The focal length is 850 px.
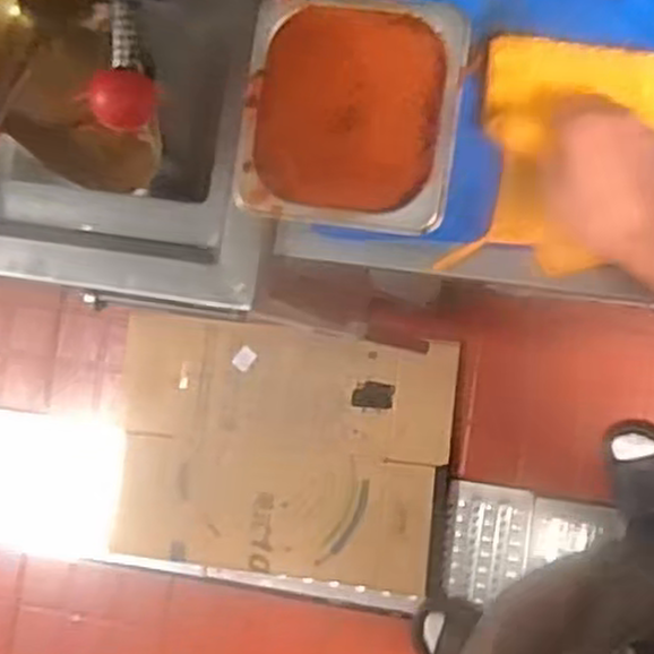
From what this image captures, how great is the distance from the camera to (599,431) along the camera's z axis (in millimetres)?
1394

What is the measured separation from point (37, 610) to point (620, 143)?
1.59 metres

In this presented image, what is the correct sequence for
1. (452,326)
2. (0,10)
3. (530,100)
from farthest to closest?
(452,326), (0,10), (530,100)

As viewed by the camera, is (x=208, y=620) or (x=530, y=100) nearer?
(x=530, y=100)

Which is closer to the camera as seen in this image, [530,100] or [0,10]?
[530,100]

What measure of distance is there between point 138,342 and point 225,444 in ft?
0.82

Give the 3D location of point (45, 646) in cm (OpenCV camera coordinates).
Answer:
(-50.2, 59.8, 172.7)

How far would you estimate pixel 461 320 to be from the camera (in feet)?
4.80

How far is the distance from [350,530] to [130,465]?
1.460ft

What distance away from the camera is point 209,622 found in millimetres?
1703

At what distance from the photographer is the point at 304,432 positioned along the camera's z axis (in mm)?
1569

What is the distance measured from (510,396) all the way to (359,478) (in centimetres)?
30.5

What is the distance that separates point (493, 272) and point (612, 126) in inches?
6.82

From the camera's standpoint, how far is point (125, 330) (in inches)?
66.73

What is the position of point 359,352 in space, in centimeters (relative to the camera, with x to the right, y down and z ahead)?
(6.5, 4.6, 151.8)

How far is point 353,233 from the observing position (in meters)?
0.72

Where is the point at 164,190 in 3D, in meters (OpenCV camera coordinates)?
(-0.161, -0.143, 0.961)

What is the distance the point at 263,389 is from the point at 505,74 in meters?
1.05

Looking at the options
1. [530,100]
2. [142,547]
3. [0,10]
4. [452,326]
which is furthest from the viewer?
[142,547]

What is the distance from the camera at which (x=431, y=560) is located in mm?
1467

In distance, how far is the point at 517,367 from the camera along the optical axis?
144.1 centimetres

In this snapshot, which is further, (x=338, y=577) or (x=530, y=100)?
(x=338, y=577)

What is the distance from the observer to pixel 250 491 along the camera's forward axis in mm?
1596
